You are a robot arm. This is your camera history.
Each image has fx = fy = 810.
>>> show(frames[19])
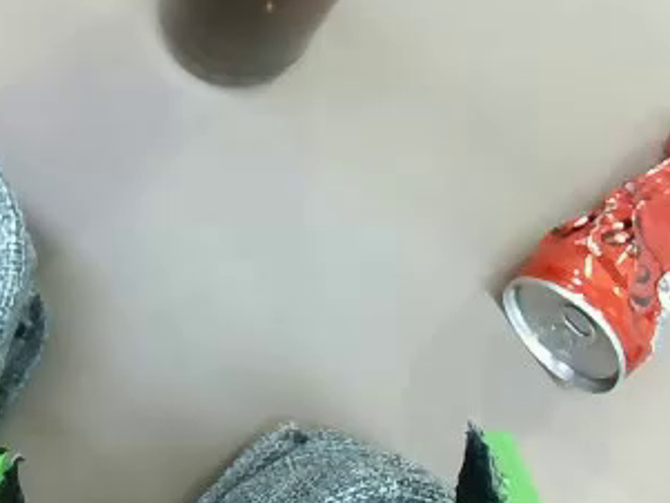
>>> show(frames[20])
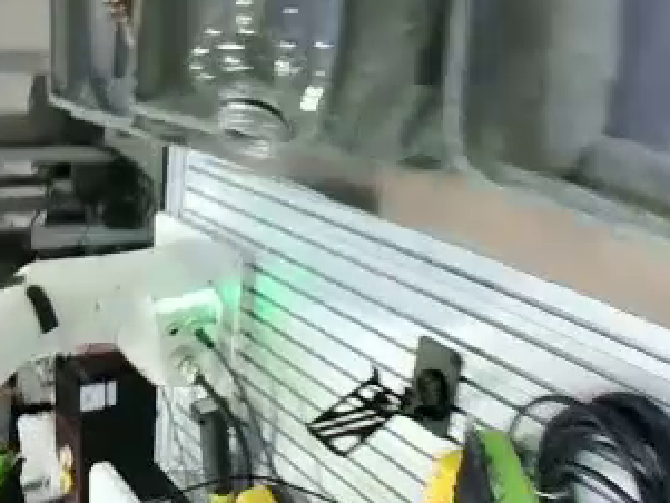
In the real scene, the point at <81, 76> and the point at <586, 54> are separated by 66.1 cm, point to point.
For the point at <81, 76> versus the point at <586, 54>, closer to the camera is the point at <586, 54>.
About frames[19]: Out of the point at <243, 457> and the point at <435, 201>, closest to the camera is the point at <243, 457>.
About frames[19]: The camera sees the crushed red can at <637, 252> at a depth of 26.1 cm.
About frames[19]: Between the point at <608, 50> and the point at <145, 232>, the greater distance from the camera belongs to the point at <608, 50>.
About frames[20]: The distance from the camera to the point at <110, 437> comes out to 204.5 cm.
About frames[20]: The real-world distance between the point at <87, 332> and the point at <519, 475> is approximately 87.3 cm.
